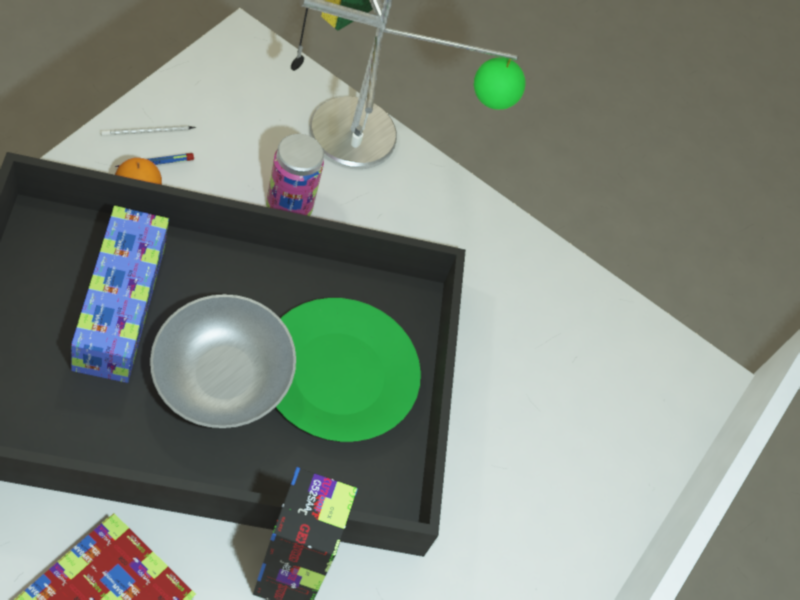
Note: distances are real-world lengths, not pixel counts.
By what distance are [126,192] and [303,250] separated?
24.2 cm

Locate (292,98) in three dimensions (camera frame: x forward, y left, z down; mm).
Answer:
(1668, 158, -297)

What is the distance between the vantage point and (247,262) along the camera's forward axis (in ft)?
4.931

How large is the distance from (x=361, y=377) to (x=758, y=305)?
4.605ft

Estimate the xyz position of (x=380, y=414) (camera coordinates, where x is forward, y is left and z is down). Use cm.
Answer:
(141.5, 2.4, 14.3)

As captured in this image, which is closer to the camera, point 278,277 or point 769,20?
point 278,277

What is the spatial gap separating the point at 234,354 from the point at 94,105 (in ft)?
4.093

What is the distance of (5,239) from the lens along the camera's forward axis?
4.744ft

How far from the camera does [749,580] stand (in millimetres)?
2196

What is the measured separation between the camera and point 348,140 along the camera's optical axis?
1631mm

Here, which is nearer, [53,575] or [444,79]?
[53,575]

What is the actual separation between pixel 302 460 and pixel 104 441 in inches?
9.26

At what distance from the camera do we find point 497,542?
1375 millimetres

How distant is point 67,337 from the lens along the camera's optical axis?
1394 millimetres

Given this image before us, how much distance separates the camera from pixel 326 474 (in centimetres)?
137.1

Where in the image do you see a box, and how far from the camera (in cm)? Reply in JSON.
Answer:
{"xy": [305, 537], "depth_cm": 111.5}

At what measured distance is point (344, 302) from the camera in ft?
4.853

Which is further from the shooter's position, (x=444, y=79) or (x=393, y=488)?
(x=444, y=79)
